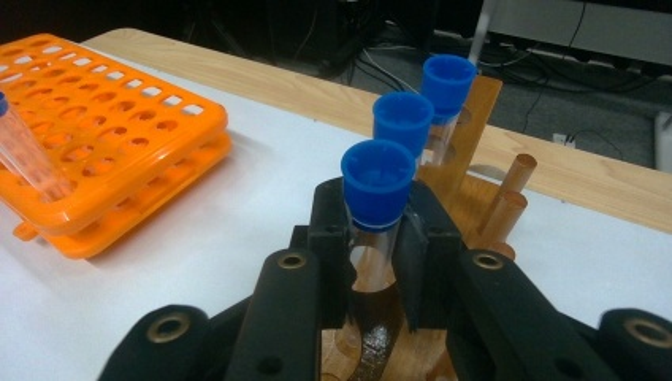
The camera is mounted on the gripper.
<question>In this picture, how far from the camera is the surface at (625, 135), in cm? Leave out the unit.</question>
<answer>130.9</answer>
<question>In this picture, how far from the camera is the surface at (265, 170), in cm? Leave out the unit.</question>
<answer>26.0</answer>
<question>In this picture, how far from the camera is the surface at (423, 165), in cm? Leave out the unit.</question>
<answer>13.6</answer>
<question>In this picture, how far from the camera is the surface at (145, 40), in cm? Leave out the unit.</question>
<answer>47.4</answer>
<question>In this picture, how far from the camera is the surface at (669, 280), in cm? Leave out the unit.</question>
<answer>19.5</answer>
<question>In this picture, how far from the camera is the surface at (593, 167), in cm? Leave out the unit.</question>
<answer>29.0</answer>
